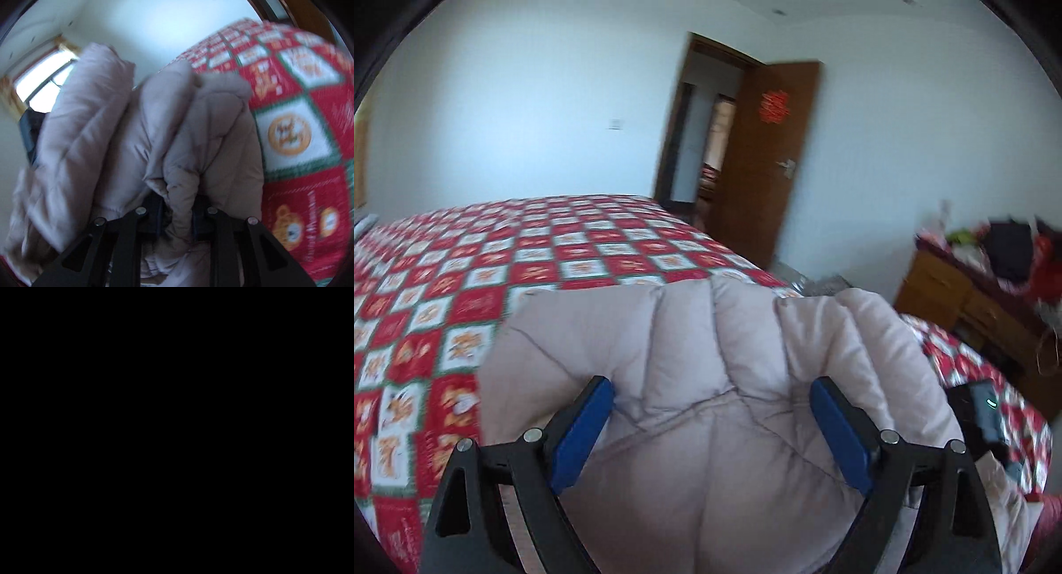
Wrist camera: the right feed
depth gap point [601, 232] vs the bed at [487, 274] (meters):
0.29
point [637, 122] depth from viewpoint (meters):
1.76
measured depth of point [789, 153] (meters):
1.92
